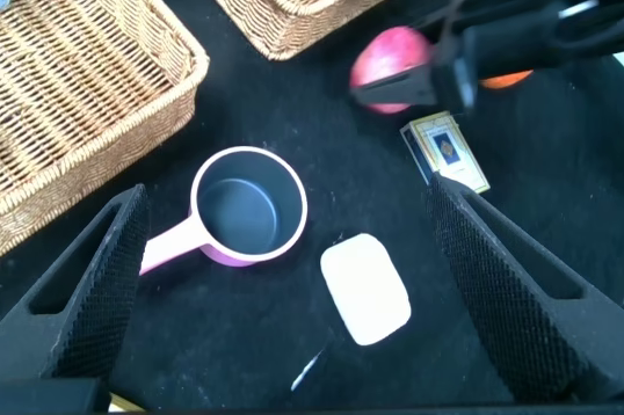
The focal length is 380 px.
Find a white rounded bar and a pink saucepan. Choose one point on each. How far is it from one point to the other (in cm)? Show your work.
White rounded bar: at (367, 288), depth ~ 31.5 cm
Pink saucepan: at (241, 209), depth ~ 32.0 cm
Difference across the image ~ 12.5 cm
Depth difference = 32.0 - 31.5 = 0.5 cm
Total distance = sqrt(difference across the image**2 + depth difference**2) = sqrt(12.5**2 + 0.5**2) = 12.5 cm
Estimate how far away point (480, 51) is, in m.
0.272
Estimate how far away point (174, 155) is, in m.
0.321
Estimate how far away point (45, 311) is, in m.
0.073
